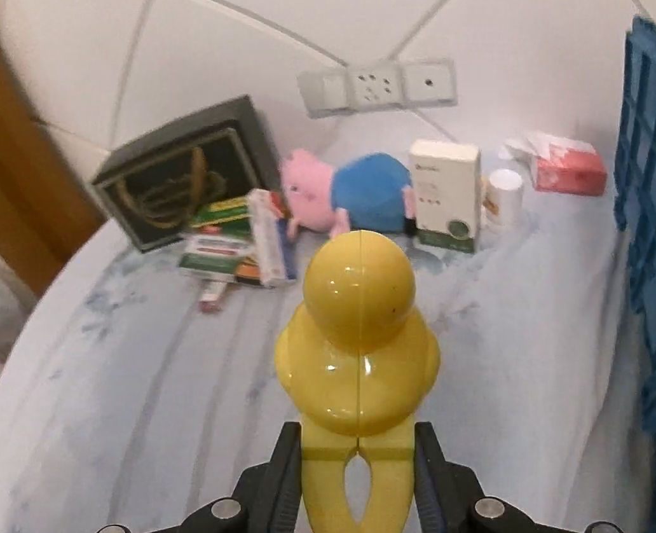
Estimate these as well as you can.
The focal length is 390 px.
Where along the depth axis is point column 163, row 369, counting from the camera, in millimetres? 477
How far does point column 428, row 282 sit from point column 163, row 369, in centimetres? 36.0
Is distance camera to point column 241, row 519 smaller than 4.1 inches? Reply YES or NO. YES
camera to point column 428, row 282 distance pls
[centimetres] 46.1
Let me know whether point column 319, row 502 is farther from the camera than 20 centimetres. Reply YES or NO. NO
